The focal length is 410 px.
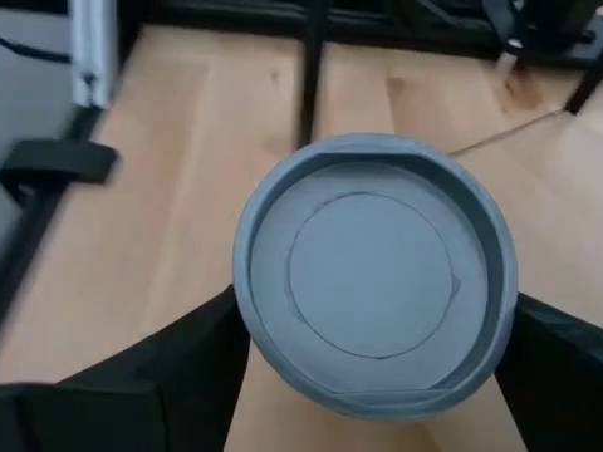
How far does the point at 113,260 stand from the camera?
211mm

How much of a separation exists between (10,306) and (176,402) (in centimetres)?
17.2

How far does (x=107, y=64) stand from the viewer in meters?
0.283

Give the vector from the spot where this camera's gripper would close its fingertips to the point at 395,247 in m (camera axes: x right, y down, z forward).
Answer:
(0.003, -0.014, -0.016)

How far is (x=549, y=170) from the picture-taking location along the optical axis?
0.206 metres

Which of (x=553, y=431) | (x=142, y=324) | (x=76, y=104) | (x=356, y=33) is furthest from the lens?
(x=356, y=33)

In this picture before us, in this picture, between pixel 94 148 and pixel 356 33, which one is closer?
pixel 94 148

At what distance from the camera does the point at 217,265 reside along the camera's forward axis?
0.695ft

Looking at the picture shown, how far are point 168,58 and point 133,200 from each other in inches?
5.59

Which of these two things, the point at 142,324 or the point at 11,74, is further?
the point at 11,74

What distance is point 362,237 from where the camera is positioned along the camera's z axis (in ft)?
0.304

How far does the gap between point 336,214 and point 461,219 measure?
0.029m

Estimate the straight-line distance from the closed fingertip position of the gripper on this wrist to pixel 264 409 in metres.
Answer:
0.091

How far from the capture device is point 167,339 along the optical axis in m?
0.073

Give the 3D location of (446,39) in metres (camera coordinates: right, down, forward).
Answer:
(0.127, -0.163, 0.344)

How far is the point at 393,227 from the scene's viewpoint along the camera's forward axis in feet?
0.304

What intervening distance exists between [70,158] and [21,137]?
0.037 metres

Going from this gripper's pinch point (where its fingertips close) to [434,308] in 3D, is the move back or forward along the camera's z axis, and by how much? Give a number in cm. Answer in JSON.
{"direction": "back", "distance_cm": 2.0}

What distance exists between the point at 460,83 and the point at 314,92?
0.846 feet

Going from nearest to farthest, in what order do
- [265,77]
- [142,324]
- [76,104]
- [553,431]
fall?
[553,431]
[142,324]
[76,104]
[265,77]

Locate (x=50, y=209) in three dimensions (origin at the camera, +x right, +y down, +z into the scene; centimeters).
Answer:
(-13.5, -0.9, 22.9)

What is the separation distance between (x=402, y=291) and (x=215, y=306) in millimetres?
41

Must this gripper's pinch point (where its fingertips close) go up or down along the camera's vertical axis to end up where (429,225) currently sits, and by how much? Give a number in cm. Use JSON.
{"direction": "up", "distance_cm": 1.9}

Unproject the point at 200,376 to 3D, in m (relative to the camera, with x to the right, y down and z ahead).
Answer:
(-0.018, 0.027, 0.073)

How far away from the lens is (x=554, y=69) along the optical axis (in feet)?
1.171

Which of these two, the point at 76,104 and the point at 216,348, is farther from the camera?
the point at 76,104

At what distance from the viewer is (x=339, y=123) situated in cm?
28.7
